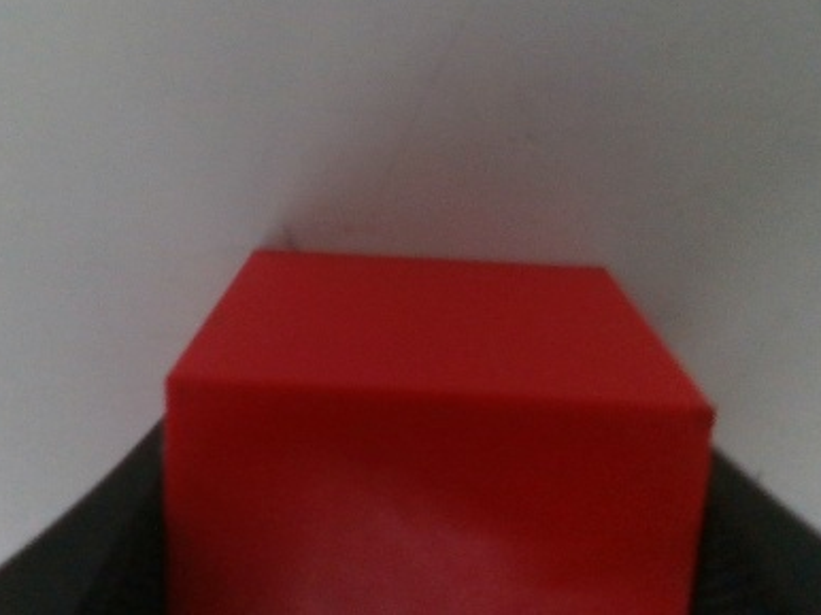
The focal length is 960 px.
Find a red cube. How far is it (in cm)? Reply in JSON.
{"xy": [441, 416], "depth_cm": 9.2}
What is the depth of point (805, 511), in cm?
15.0
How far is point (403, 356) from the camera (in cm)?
10.1
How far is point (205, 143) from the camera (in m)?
0.14
